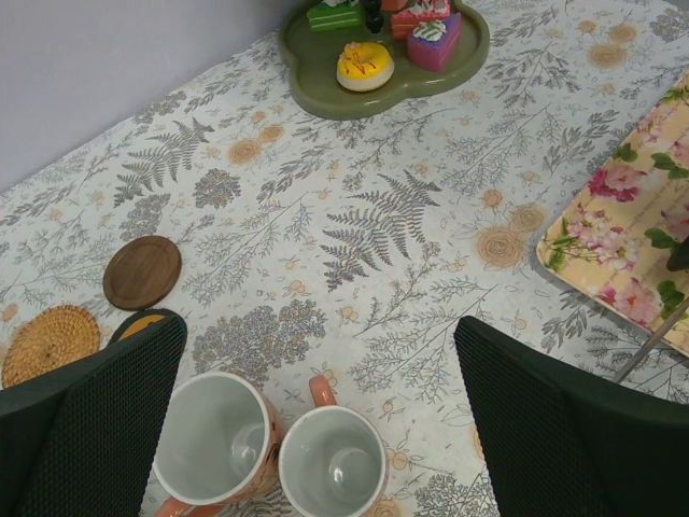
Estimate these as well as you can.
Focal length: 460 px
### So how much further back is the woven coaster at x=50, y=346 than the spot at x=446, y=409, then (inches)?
The woven coaster at x=50, y=346 is 3 inches farther back.

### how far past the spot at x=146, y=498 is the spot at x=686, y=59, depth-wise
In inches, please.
About 5 inches further away.

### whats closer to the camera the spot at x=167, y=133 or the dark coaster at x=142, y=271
I'd say the dark coaster at x=142, y=271.

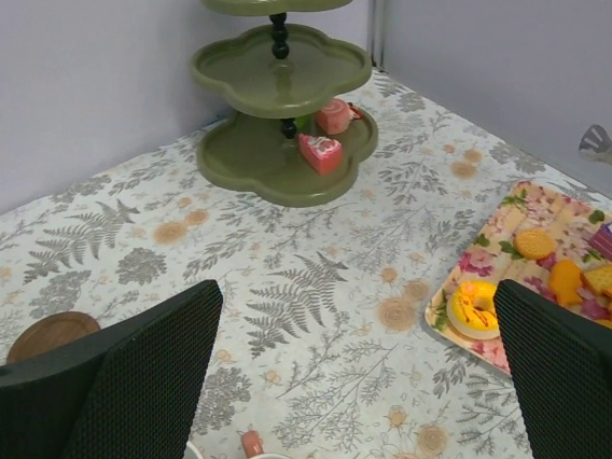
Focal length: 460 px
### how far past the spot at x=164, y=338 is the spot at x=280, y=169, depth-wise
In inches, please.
About 23 inches further away.

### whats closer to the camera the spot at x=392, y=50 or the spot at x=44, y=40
I'd say the spot at x=44, y=40.

